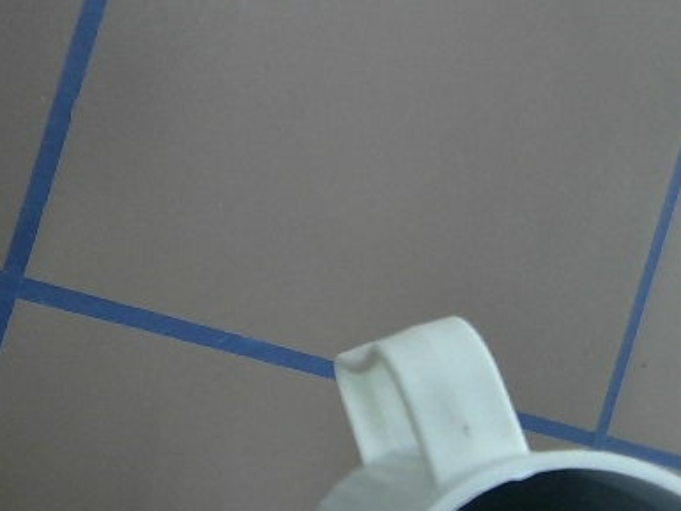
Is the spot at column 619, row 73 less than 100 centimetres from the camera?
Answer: yes
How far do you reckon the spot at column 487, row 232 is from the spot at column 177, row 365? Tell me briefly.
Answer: Approximately 20.1 centimetres.
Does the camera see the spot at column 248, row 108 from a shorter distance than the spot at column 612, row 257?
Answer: yes
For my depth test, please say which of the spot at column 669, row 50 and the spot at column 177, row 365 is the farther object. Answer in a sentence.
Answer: The spot at column 669, row 50, it's more distant.
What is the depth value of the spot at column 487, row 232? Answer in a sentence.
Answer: That's 49.3 centimetres.
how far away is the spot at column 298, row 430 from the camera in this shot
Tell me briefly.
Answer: Estimated at 44.1 centimetres.
